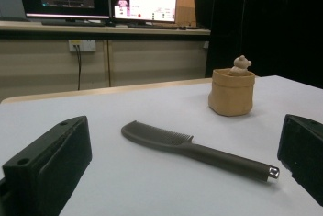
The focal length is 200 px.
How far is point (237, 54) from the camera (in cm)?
134.7
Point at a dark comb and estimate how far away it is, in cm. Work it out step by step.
Pixel: (194, 150)
Edges: (123, 127), (278, 174)
Size in the image = √((278 − 123)² + (174 − 127)²) = 162 px
Actual size ≈ 21.6 cm
Distance from the camera = focal length × actual size ÷ size in the image = 200 × 21.6 ÷ 162 = 26.7 cm
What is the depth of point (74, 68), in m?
1.364
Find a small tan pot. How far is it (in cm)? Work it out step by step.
Pixel: (230, 95)
Edges: (212, 90), (253, 94)
Size in the image = √((253 − 212)² + (94 − 90)²) = 41 px
Actual size ≈ 7.6 cm
Distance from the camera = focal length × actual size ÷ size in the image = 200 × 7.6 ÷ 41 = 37.1 cm
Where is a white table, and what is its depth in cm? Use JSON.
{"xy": [121, 188], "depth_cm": 21.0}
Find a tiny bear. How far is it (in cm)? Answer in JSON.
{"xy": [242, 64], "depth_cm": 38.0}
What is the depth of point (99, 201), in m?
0.195
